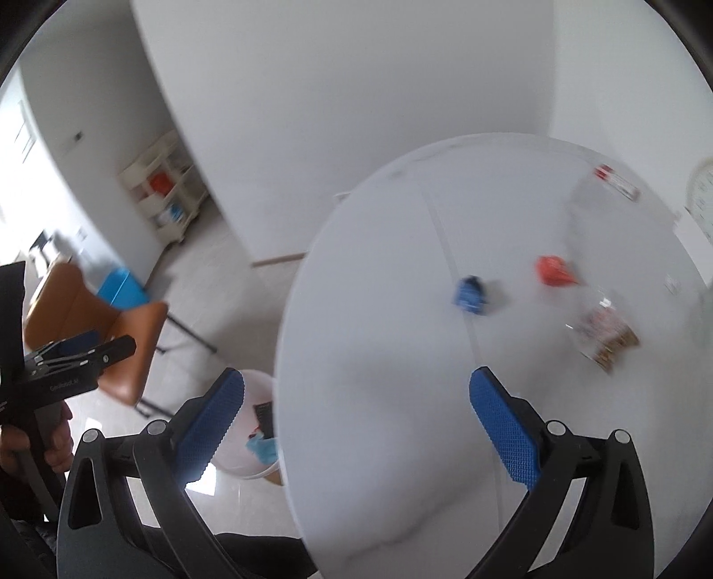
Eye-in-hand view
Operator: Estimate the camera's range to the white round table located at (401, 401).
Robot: 11.1in
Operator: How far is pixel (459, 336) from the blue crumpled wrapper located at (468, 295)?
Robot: 2.0in
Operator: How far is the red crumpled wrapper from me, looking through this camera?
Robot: 12.3in
